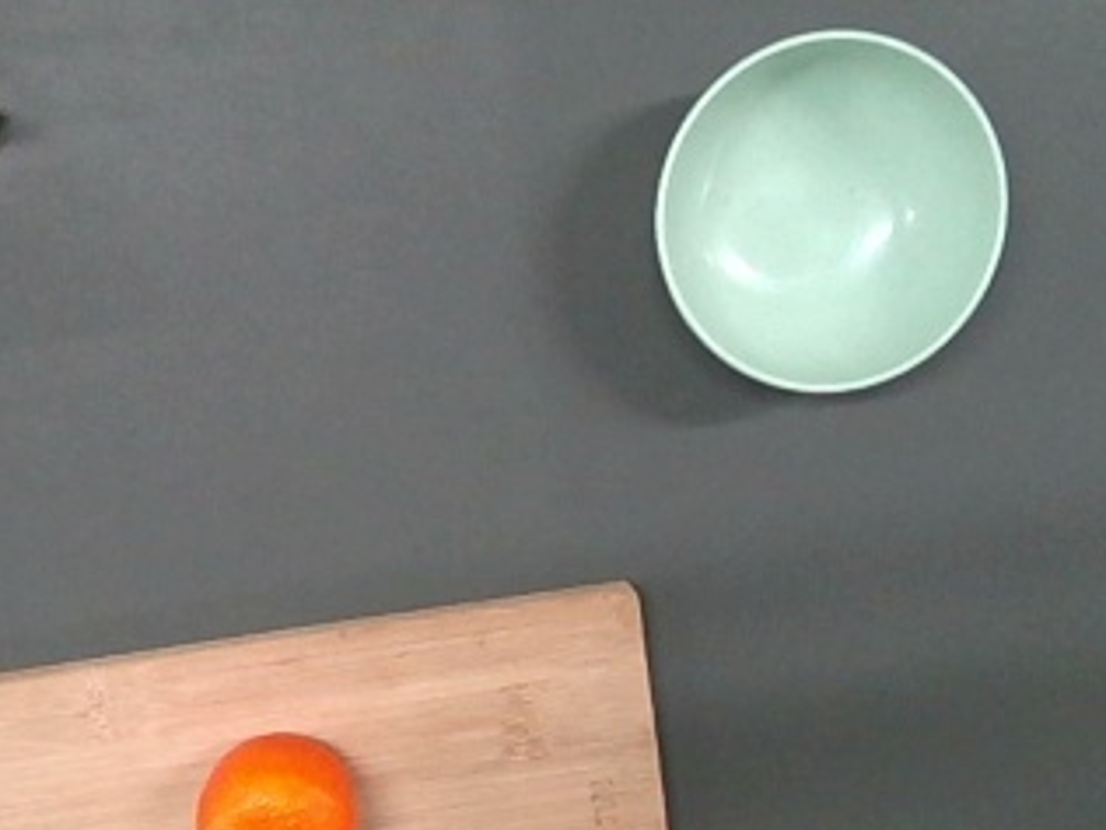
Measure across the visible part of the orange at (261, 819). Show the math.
Real span ≈ 6.4 cm
Opposite edges: (197, 819), (355, 819)
Span in the image = 355 − 197 = 158 px
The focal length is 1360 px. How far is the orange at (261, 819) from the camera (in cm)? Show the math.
Distance from the camera = focal length × real span / span in the image = 1360 × 6.4 / 158 = 55.1 cm
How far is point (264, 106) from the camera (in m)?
0.560
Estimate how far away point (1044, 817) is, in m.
0.622
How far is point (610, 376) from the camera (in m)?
0.583
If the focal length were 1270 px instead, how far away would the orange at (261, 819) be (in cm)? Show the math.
Distance from the camera = focal length × real span / span in the image = 1270 × 6.4 / 158 = 51.4 cm
